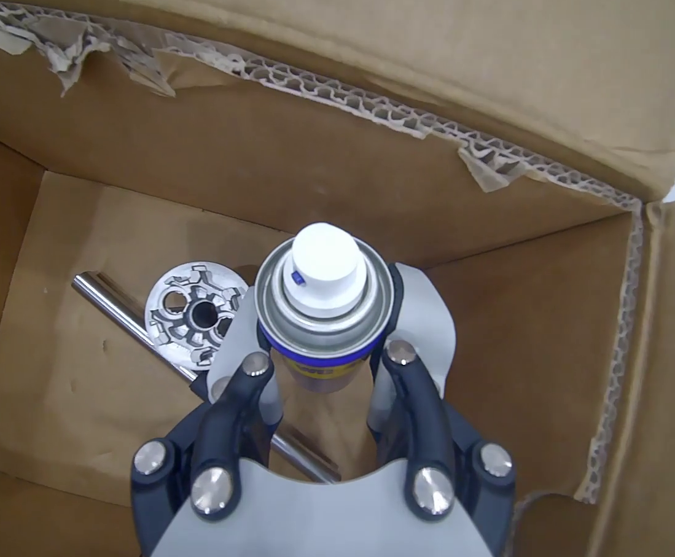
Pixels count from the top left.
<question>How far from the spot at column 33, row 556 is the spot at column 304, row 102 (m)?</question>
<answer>0.260 m</answer>
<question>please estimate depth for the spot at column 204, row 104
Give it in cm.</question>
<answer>8.4 cm</answer>
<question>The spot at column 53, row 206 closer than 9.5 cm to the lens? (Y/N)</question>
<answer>N</answer>
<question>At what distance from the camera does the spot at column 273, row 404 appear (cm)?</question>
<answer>8.8 cm</answer>
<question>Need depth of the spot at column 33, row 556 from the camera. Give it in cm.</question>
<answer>14.2 cm</answer>
